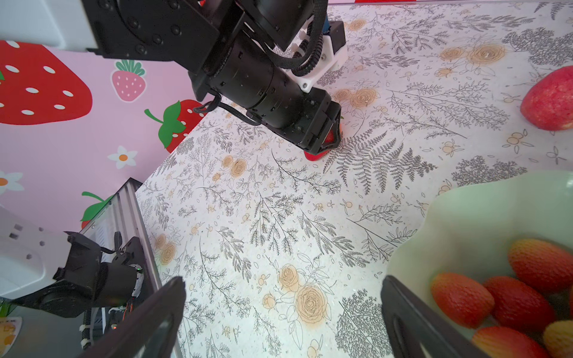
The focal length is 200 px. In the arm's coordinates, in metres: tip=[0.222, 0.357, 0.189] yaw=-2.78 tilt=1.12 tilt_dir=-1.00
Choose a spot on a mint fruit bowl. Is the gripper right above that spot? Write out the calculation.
Mint fruit bowl: at (464, 217)
Where the gripper would land: (345, 308)
Error right in the image: about 0.124 m
Error up in the image: about 0.057 m
Image right, in the arm's axes = (cos(yaw), sin(yaw)) = (cos(-2.78), sin(-2.78)) = (-0.935, -0.354)
Image up, in the arm's axes = (-sin(yaw), cos(yaw)) = (0.354, -0.935)
Move = error right * image right + error up * image up = 0.124 * (-0.935, -0.354) + 0.057 * (0.354, -0.935) = (-0.096, -0.097) m
Target = tip + move = (0.222, 0.357) + (-0.096, -0.097) = (0.126, 0.260) m
Distance to move = sqrt((-0.096)^2 + (-0.097)^2) = 0.136 m
Lined up (within 0.02 m)? 0.136 >= 0.02, so no
